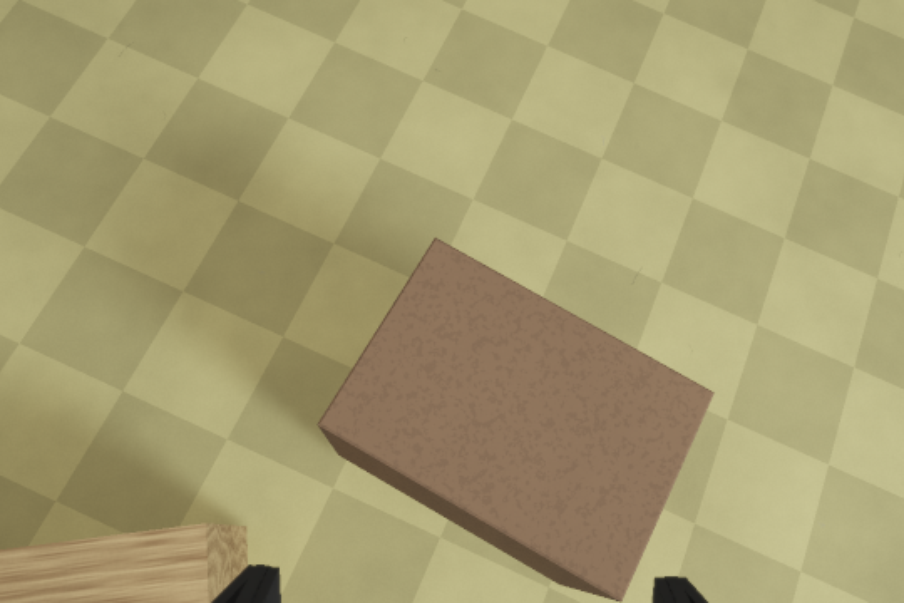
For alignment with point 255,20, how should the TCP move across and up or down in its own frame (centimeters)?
10.5cm left / 11.4cm up
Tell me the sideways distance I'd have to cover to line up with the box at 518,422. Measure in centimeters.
1.4cm right
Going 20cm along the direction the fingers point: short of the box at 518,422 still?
no
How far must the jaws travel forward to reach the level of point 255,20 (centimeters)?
about 27.9cm
